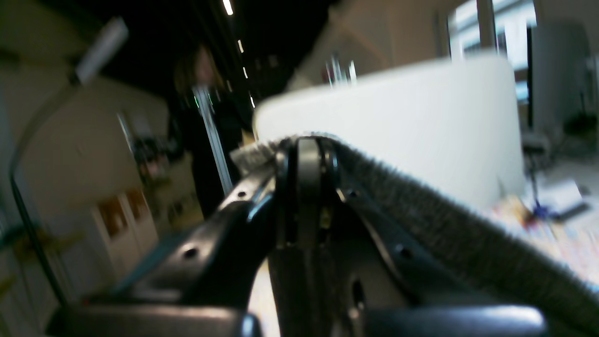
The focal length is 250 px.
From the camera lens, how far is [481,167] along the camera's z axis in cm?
75.2

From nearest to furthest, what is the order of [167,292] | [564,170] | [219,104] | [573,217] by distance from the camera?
1. [167,292]
2. [573,217]
3. [564,170]
4. [219,104]

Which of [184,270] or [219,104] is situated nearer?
[184,270]

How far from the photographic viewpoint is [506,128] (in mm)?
758

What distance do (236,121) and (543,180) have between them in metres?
1.392

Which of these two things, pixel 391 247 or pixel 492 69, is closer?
pixel 391 247

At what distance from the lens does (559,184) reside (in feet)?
2.597

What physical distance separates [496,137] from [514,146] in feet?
0.238

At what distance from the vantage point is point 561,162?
0.944 m

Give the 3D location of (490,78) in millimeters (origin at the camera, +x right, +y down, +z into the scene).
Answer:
(542, -269, 733)

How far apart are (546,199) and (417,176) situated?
1.301ft

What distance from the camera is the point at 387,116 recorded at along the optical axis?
68.0 cm

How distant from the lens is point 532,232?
0.621m

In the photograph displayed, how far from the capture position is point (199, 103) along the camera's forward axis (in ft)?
4.454

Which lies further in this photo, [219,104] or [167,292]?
[219,104]

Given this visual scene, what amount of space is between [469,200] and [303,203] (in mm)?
822

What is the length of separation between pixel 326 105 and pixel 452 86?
0.375 m

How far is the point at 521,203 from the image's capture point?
75.3cm

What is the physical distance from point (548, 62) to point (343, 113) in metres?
0.940

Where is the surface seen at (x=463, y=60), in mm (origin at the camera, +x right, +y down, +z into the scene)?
(448, -313, 713)

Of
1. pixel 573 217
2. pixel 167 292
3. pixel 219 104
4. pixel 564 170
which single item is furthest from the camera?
pixel 219 104

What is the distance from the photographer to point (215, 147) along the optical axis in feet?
4.491

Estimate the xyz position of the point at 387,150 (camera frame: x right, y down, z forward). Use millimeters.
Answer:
(224, -55, 687)
